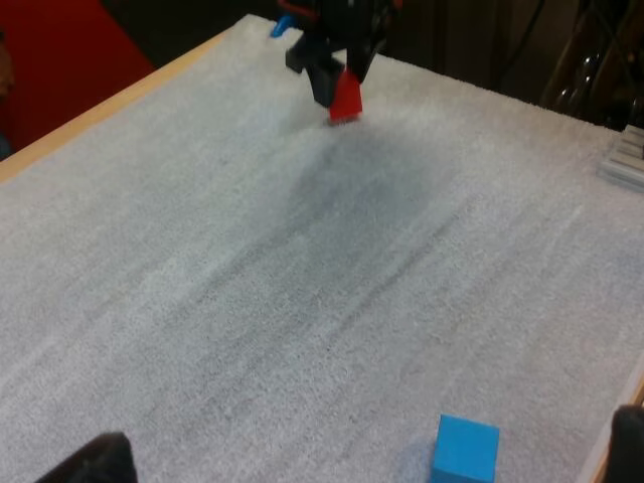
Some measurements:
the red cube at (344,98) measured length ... 0.056 m
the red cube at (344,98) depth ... 0.626 m
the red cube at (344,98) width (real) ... 0.027 m
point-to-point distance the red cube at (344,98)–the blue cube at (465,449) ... 0.377 m
